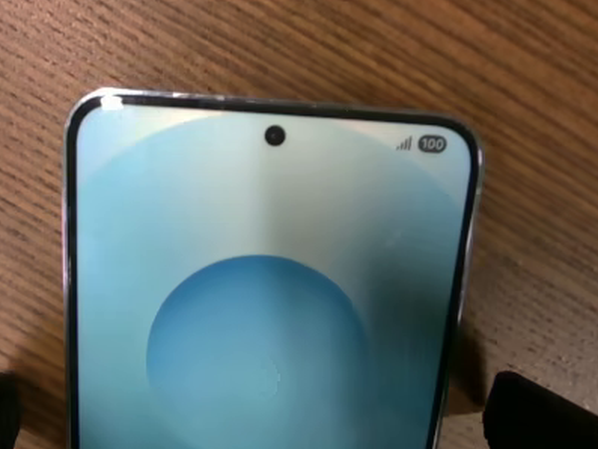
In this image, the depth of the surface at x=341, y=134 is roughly 8.8 cm.
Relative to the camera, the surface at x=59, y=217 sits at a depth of 8.9 cm.
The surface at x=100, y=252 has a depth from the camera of 8.7 cm.
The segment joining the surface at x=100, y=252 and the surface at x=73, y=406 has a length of 3.3 cm.
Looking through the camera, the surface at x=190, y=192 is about 8.7 cm away.
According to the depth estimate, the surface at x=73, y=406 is 9.3 cm from the camera.
